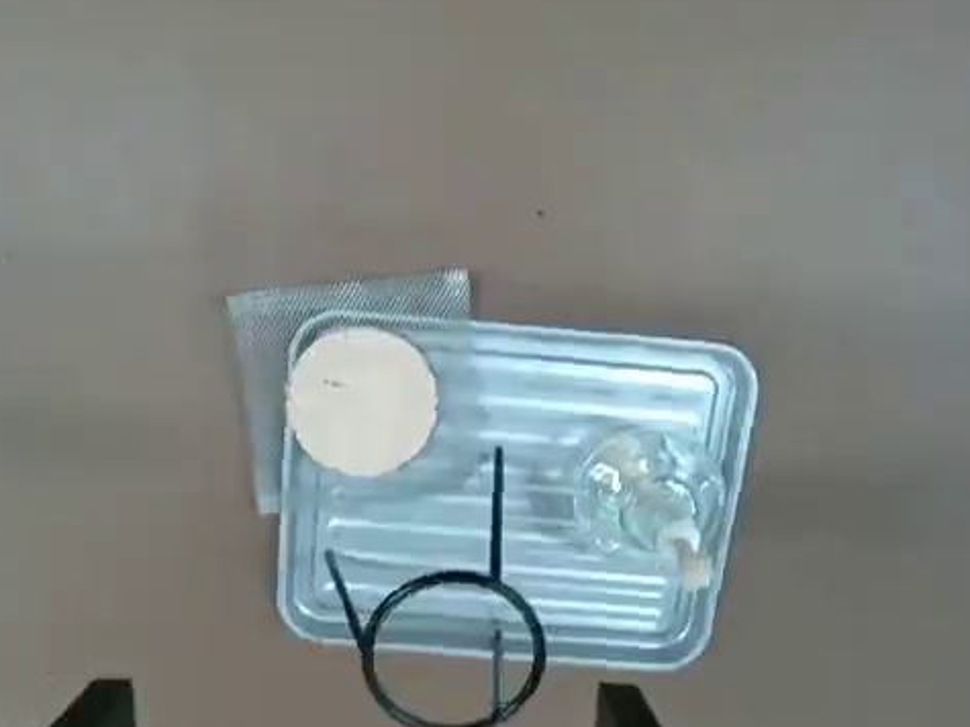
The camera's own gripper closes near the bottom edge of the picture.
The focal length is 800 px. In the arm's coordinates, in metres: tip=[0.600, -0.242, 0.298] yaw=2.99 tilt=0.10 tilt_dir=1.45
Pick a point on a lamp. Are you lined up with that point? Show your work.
Lamp: pixel (640, 499)
Going straight down, the gripper lands at: (405, 412)
Gap right in the image ~ 0.135 m
Gap up in the image ~ -0.054 m
Image right, in the arm's axes = (cos(yaw), sin(yaw)) = (cos(2.99), sin(2.99)) = (-0.989, 0.151)
Image up, in the arm's axes = (-sin(yaw), cos(yaw)) = (-0.151, -0.989)
Move = gap right * image right + gap up * image up = 0.135 * (-0.989, 0.151) + (-0.054) * (-0.151, -0.989) = (-0.125, 0.074) m
Goal = tip + move = (0.600, -0.242) + (-0.125, 0.074) = (0.475, -0.168) m
Distance to move = sqrt((-0.125)**2 + 0.074**2) = 0.145 m
Lined up (within 0.02 m)? 0.145 >= 0.02, so no
